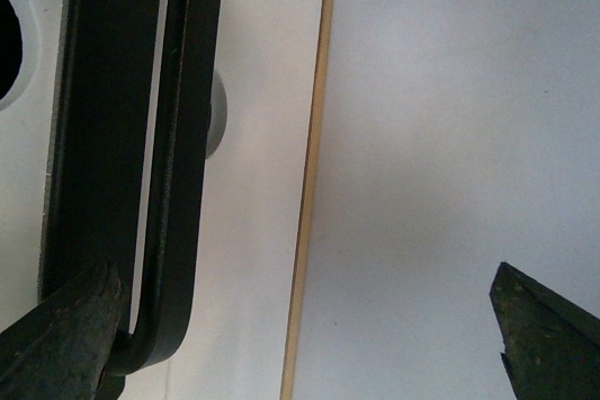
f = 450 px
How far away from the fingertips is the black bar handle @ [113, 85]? 2.7 inches
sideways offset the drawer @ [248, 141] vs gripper left 0.5 inches
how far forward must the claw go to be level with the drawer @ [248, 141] 4.2 inches
